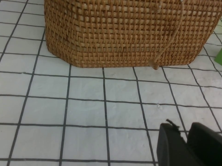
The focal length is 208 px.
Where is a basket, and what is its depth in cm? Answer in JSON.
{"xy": [127, 35], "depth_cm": 28.1}
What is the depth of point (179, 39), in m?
0.307
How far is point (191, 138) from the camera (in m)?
0.112
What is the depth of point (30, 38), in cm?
34.0
